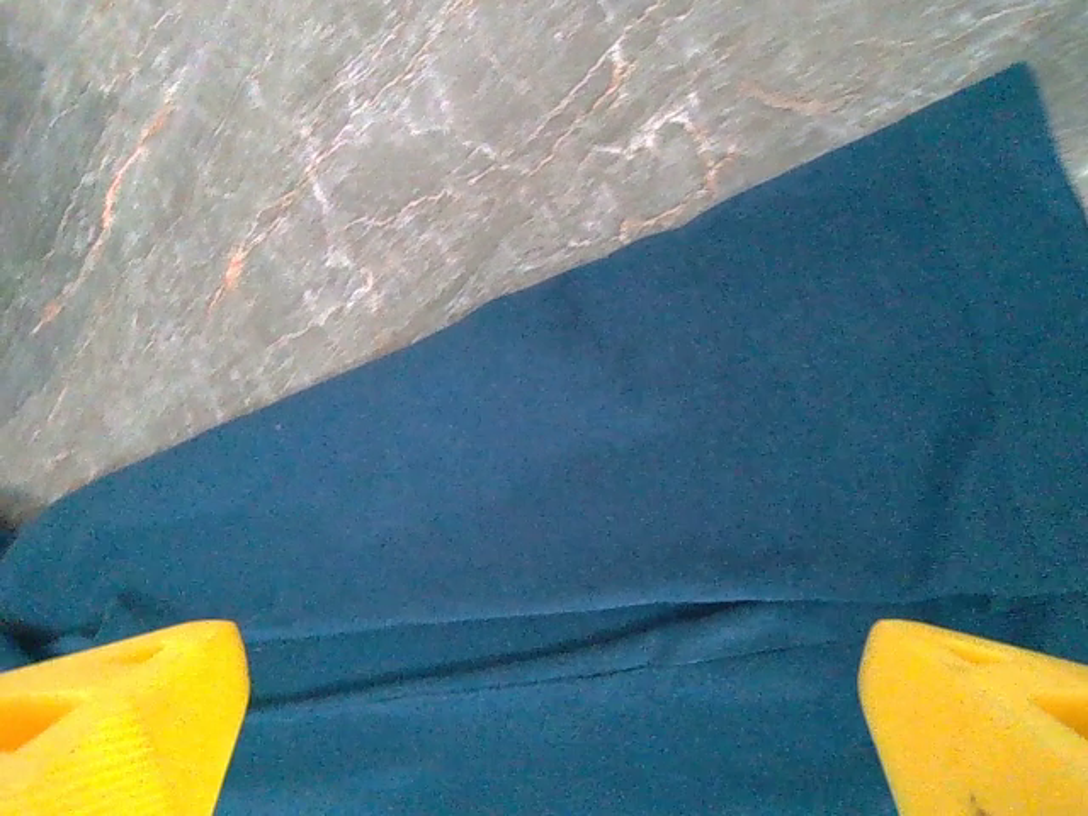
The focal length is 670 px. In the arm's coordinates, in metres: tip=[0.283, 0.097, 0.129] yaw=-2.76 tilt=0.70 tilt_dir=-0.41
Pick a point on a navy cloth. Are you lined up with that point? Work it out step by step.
Navy cloth: at (565, 560)
Where the gripper would land if lowered straight down: (751, 533)
Gap right in the image ~ -0.060 m
Gap up in the image ~ -0.013 m
Image right, in the arm's axes = (cos(yaw), sin(yaw)) = (cos(-2.76), sin(-2.76)) = (-0.928, -0.372)
Image up, in the arm's axes = (-sin(yaw), cos(yaw)) = (0.372, -0.928)
Move = gap right * image right + gap up * image up = -0.060 * (-0.928, -0.372) + (-0.013) * (0.372, -0.928) = (0.051, 0.034) m
Goal = tip + move = (0.283, 0.097) + (0.051, 0.034) = (0.334, 0.131) m
Length of the move = sqrt(0.051**2 + 0.034**2) = 0.061 m
Lined up (within 0.02 m)? 0.061 >= 0.02, so no
